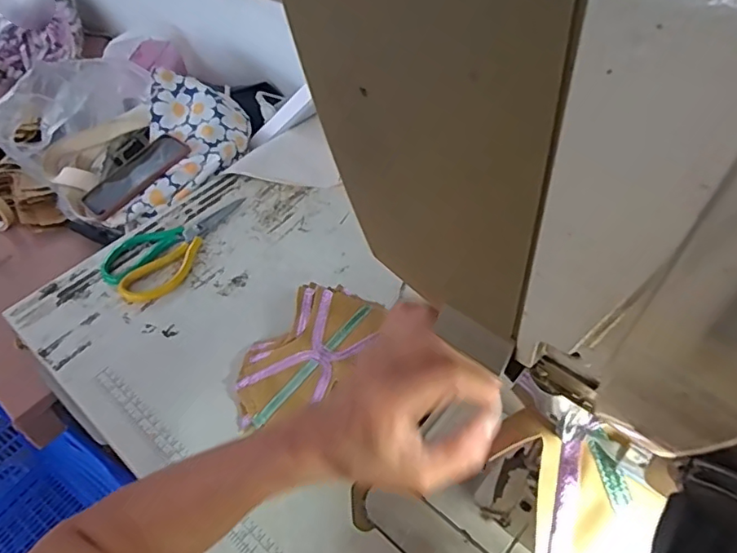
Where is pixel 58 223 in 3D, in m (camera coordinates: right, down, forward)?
(-0.457, -0.077, 0.765)

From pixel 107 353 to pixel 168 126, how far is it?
1.269ft

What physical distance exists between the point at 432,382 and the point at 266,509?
0.836 ft

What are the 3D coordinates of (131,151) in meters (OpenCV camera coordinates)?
(-0.345, -0.182, 0.763)

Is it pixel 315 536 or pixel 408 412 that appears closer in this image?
pixel 408 412

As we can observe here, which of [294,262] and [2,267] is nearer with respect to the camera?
[294,262]

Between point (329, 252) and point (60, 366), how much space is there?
0.310m

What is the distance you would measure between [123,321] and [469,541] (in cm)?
40.0

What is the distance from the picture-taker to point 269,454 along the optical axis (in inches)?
12.60

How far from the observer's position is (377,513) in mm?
442

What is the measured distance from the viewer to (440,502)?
1.410 feet

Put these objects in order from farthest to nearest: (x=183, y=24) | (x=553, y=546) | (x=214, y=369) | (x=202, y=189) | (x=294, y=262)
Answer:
(x=183, y=24)
(x=202, y=189)
(x=294, y=262)
(x=214, y=369)
(x=553, y=546)

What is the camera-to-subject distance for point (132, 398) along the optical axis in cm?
50.5

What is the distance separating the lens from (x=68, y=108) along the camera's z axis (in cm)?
76.3

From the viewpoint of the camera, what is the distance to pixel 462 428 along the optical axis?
282 millimetres

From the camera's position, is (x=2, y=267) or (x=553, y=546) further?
(x=2, y=267)

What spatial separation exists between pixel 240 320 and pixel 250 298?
0.107 feet

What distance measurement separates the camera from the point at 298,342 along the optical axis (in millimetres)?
515

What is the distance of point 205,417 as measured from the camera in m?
0.496

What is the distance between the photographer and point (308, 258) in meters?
0.624

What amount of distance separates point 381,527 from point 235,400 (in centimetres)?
17.4

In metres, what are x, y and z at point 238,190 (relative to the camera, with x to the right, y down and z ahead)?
(-0.175, -0.115, 0.713)

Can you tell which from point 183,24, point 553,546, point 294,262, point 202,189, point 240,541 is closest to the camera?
point 553,546
